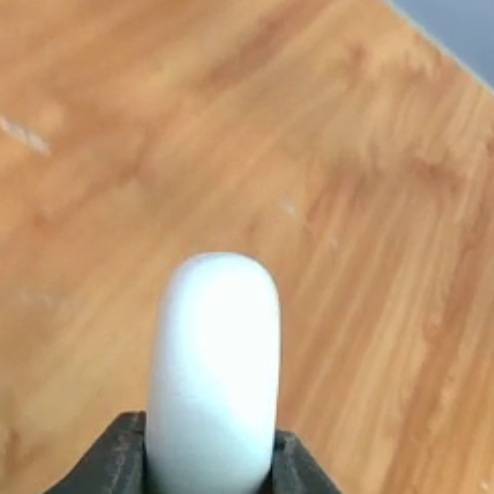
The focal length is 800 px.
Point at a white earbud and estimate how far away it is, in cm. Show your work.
Pixel: (212, 395)
Edges: (150, 391), (276, 402)
Size in pixels = sqrt((276 - 150)^2 + (402 - 391)^2) = 126 px
Physical size ≈ 1.9 cm
Distance = focal length * physical size / size in pixels = 800 * 1.9 / 126 = 12.1 cm
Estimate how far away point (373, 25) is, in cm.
59.4
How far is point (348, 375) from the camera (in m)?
0.38
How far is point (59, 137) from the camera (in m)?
0.37
